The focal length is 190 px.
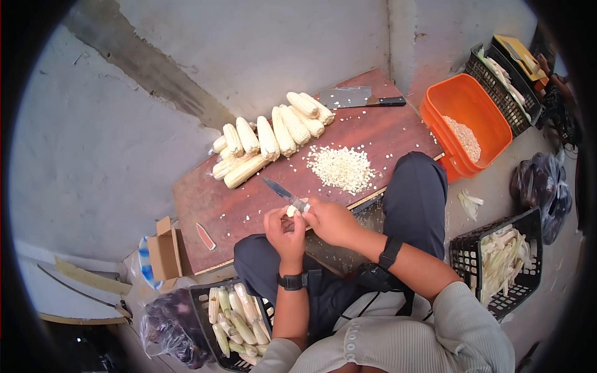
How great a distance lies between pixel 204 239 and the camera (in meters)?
0.607

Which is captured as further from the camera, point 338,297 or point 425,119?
point 425,119

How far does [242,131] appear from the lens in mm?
567

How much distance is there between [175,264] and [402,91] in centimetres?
134.4

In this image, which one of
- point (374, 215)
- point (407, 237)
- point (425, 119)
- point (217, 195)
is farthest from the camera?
point (374, 215)

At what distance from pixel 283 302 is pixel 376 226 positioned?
0.528 meters

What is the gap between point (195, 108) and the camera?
48.2cm

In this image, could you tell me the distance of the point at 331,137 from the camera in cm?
57.0

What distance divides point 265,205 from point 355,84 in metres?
0.526

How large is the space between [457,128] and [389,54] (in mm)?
446

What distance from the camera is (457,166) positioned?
44.0 cm

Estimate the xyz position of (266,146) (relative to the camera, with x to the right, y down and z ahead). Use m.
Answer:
(-0.092, -0.117, 0.533)

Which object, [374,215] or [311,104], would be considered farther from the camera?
[374,215]

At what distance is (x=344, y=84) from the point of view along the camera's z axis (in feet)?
1.976

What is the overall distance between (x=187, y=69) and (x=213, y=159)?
1.237ft

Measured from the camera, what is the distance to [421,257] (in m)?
0.253

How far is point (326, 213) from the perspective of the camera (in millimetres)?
333

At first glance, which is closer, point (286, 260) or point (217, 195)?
point (286, 260)

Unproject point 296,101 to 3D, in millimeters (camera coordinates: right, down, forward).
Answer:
(-7, -268, 549)

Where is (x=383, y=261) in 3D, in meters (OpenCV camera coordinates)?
(0.140, 0.121, 0.274)

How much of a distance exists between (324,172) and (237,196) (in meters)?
0.292

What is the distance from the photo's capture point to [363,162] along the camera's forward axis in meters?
0.524

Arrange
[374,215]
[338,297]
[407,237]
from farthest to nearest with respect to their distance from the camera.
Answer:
1. [374,215]
2. [338,297]
3. [407,237]
